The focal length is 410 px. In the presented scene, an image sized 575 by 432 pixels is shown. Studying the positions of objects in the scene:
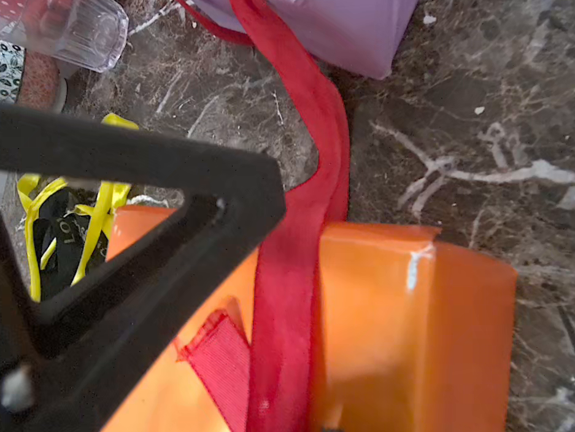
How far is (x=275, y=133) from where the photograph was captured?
27.3cm

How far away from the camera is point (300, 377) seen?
105mm

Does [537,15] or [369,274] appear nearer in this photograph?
[369,274]

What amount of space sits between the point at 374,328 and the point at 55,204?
37.9cm

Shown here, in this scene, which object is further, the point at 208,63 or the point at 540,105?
the point at 208,63

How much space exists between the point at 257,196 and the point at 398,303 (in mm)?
40

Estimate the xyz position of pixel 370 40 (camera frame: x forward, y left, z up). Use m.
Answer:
(0.202, -0.041, 0.080)

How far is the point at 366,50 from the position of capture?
0.672 feet

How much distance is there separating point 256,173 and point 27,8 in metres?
0.357

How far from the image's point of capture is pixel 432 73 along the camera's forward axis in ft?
0.694

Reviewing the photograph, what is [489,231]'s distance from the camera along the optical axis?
7.25 inches

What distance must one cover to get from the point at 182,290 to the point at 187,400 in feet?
0.216

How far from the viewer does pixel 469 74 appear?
0.200 metres

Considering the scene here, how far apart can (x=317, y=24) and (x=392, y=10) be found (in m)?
0.043

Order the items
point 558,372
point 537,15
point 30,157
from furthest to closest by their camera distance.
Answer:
1. point 537,15
2. point 558,372
3. point 30,157

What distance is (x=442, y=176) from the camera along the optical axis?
0.658ft

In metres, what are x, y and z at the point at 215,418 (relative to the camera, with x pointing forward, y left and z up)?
(0.127, 0.022, -0.058)

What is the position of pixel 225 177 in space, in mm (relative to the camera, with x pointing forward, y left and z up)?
(92, 14, 8)

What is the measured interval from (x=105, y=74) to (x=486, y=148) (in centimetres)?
38.5

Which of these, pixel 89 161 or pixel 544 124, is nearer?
pixel 89 161

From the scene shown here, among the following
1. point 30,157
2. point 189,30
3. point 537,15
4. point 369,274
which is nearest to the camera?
point 30,157

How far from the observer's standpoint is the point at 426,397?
89 mm

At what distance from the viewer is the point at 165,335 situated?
0.274ft
